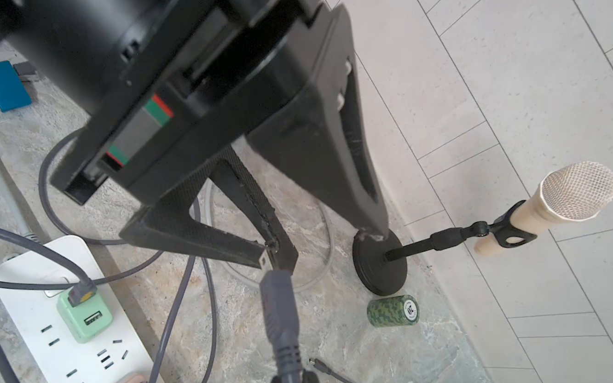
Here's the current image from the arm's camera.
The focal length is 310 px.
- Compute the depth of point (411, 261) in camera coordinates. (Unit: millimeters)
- 593mm
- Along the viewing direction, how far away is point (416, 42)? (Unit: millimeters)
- 497mm
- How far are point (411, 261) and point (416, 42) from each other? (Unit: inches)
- 13.8in
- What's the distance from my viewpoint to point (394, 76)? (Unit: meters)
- 0.537m
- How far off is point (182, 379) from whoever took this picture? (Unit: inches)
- 12.3in
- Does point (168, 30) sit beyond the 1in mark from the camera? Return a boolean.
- true
